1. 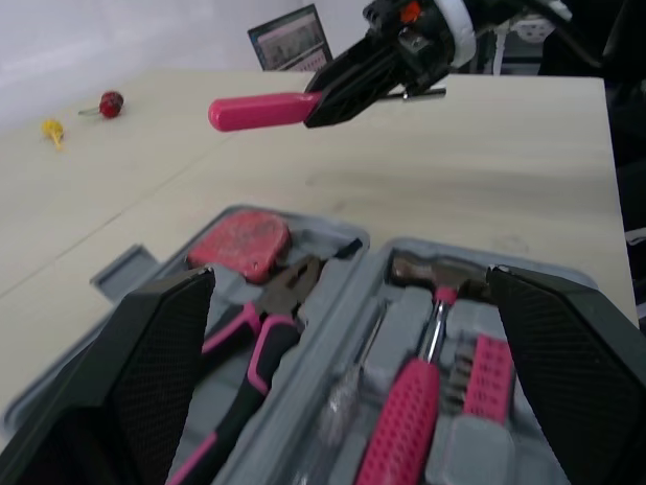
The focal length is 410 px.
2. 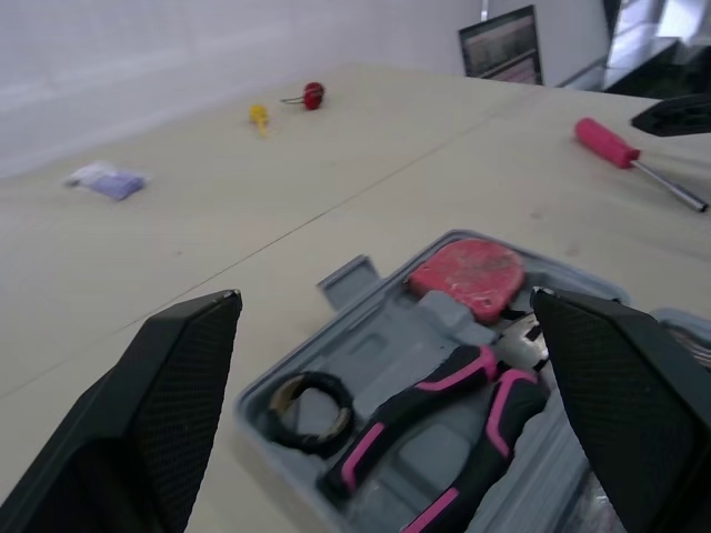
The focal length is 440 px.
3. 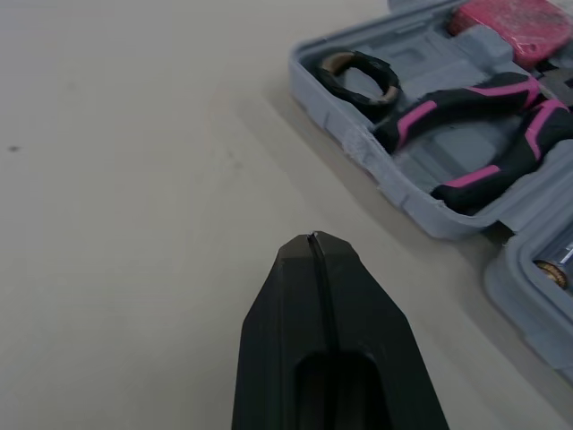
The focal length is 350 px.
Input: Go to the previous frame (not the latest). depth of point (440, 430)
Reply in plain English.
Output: 195 millimetres or so.
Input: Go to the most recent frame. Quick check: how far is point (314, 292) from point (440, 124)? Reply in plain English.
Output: It comes to 131 millimetres.
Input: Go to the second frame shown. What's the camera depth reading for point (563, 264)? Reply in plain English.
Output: It's about 261 millimetres away.
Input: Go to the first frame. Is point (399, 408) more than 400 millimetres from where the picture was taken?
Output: No.
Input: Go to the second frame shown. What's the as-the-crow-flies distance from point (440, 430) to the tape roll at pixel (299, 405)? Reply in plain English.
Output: Around 68 millimetres.
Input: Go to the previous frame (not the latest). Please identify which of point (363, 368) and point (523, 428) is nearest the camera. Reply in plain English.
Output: Point (523, 428) sits closer.
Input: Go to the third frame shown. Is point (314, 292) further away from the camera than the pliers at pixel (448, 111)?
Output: No.
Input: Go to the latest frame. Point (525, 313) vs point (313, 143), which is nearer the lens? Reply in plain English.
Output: The closer one is point (525, 313).
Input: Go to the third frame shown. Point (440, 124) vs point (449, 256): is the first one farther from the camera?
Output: Yes.
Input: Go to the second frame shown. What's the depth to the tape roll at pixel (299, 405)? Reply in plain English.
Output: Close to 212 millimetres.
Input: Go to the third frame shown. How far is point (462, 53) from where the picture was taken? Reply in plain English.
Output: The camera is 201 millimetres from point (462, 53).
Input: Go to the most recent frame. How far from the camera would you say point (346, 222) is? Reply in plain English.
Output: Depth: 142 millimetres.
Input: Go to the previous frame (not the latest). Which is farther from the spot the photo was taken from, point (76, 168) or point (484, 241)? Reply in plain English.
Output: That would be point (76, 168).
